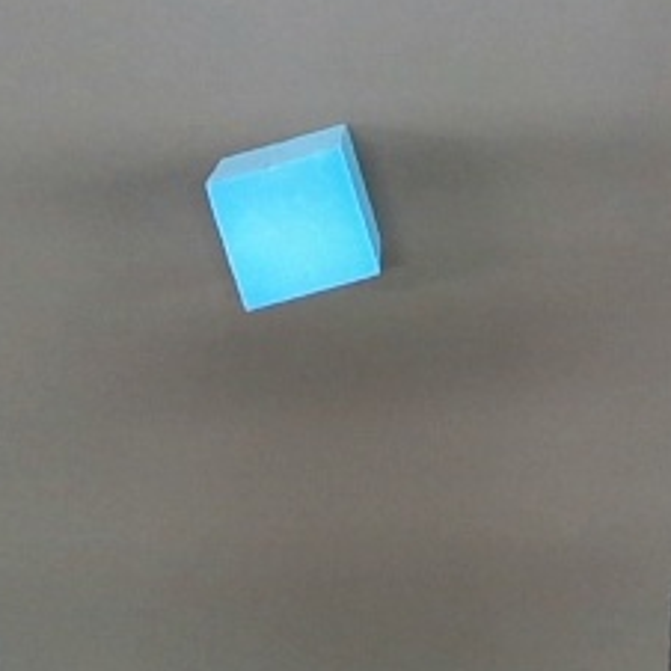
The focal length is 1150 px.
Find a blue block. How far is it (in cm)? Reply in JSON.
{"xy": [292, 206], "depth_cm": 49.0}
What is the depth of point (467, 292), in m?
0.564
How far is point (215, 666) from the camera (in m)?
0.602
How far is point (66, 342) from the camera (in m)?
0.564
